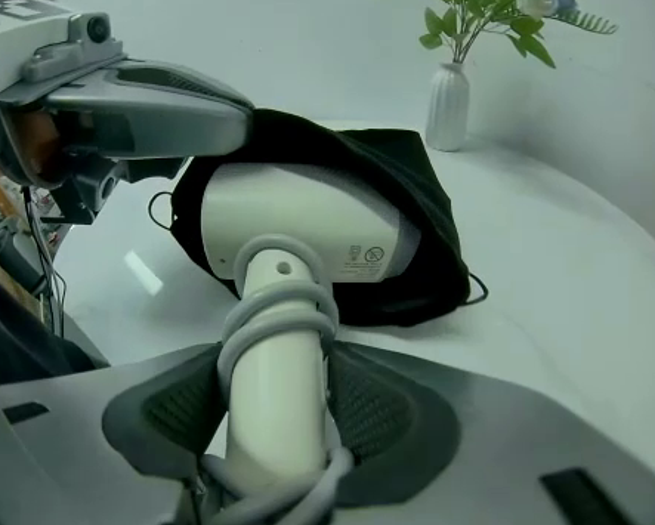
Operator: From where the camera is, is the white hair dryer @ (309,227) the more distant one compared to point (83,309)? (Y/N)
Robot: N
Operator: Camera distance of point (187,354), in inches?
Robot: Somewhere near 3.0 inches.
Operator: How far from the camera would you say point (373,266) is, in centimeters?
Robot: Estimated at 12.2 centimeters.
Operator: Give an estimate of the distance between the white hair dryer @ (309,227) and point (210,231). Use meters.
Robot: Just about 0.049 meters.
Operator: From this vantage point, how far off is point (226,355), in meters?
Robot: The depth is 0.077 meters.
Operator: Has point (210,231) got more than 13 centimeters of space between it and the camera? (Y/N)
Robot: N
